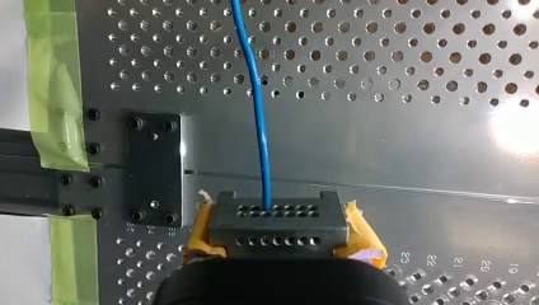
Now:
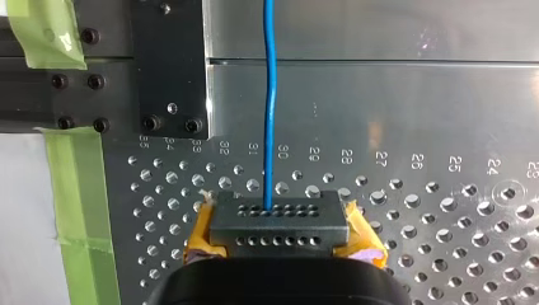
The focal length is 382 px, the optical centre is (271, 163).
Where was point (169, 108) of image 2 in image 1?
[152, 204]
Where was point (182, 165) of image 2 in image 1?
[159, 246]
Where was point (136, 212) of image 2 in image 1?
[120, 281]
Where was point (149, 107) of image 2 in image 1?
[136, 202]
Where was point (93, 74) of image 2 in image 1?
[94, 176]
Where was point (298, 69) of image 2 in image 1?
[247, 181]
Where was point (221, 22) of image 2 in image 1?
[194, 146]
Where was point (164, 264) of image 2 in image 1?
out of view
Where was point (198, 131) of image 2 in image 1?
[174, 221]
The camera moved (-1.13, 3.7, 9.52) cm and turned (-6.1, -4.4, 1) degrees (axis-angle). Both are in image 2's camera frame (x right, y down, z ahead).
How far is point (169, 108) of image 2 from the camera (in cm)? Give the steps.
In image 1: (152, 204)
Lens distortion: small
Without the rotation = (152, 204) rotated by (6.1, 4.4, -1) degrees = (184, 165)
Disparity in y = 165 - 108 = 57 px
Pixels from centre = 165 - 163 = 2 px
Depth = (focal length * move down - pixels from centre * move ahead) / disparity = (382 * 3.7 - 2 * 9.52) / 57 = (1413.4 - 19.04) / 57 = 1394.36 / 57 = 24.5 cm
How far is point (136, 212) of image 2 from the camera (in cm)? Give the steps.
In image 1: (120, 281)
Lens distortion: small
Without the rotation = (120, 281) rotated by (6.1, 4.4, -1) degrees = (158, 237)
Disparity in y = 237 - 212 = 25 px
Pixels from centre = 237 - 163 = 74 px
Depth = (focal length * move down - pixels from centre * move ahead) / disparity = (382 * 3.7 - 74 * 9.52) / 25 = (1413.4 - 704.48) / 25 = 708.92 / 25 = 28.4 cm
